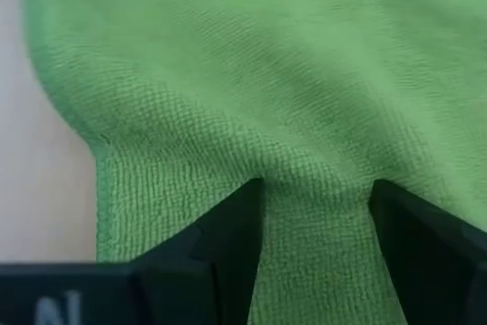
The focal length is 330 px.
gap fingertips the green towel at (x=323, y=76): 4.3 centimeters
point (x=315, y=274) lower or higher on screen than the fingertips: lower
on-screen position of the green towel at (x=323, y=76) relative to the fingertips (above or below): above
